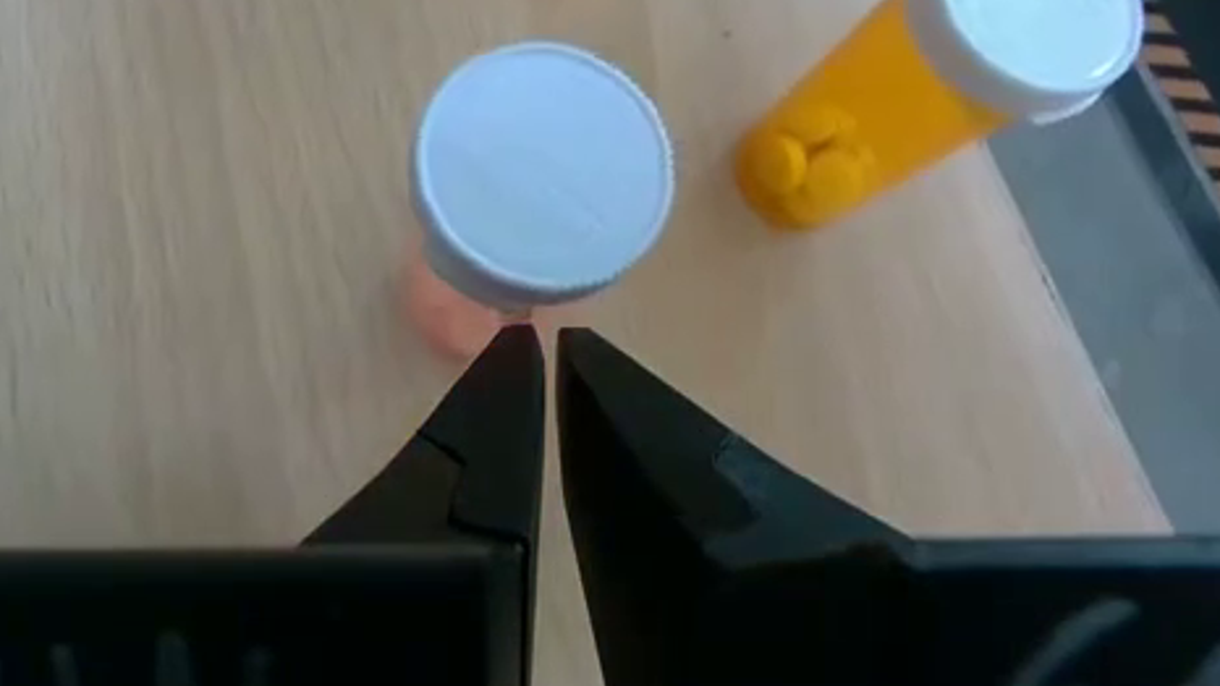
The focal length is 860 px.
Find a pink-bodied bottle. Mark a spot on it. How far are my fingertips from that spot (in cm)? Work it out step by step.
Where the fingertips would meet: at (568, 377), depth ≈ 10.9 cm
Pink-bodied bottle: at (540, 195), depth ≈ 8.4 cm
Forward = object depth - fingertip depth = 8.4 - 10.9 = -2.5 cm
Right of the fingertips ≈ -0.5 cm
Down from the fingertips ≈ -2.2 cm
Total distance = √(forward² + right² + down²) = √((-2.5)² + (-0.5)² + (-2.2)²) = 3.4 cm
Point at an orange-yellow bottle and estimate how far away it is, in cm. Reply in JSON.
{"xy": [962, 35], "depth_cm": 9.8}
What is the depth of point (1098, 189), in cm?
128.7
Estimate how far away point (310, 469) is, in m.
0.13
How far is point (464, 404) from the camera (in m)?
0.08
